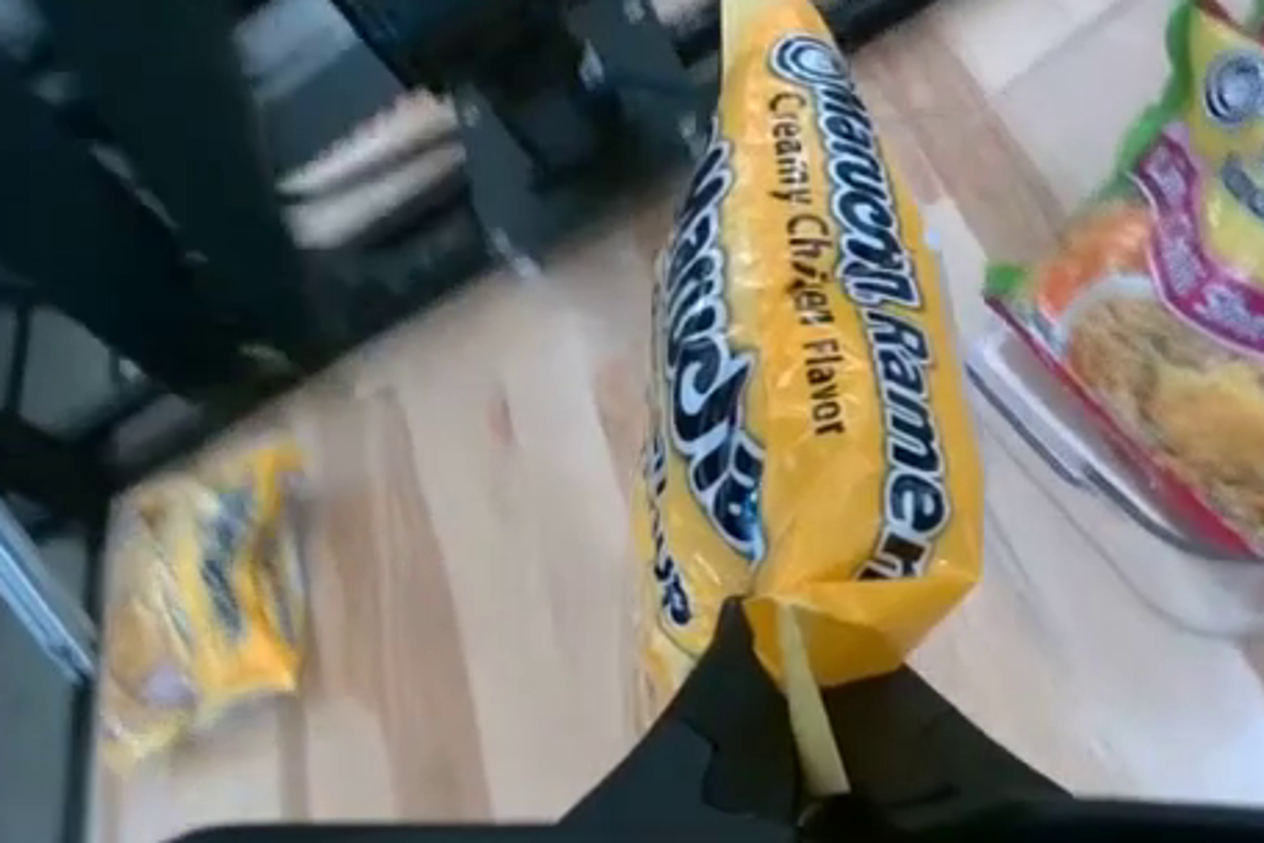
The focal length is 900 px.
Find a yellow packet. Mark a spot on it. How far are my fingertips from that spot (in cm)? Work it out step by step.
Where the fingertips would meet: at (769, 639), depth ≈ 10.9 cm
Yellow packet: at (813, 470), depth ≈ 9.5 cm
Forward = object depth - fingertip depth = 9.5 - 10.9 = -1.4 cm
Right of the fingertips ≈ 0.3 cm
Down from the fingertips ≈ -2.0 cm
Distance = √(forward² + right² + down²) = √((-1.4)² + 0.3² + (-2.0)²) = 2.5 cm
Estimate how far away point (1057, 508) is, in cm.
30.4
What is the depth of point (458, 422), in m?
0.442
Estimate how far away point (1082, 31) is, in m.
0.373
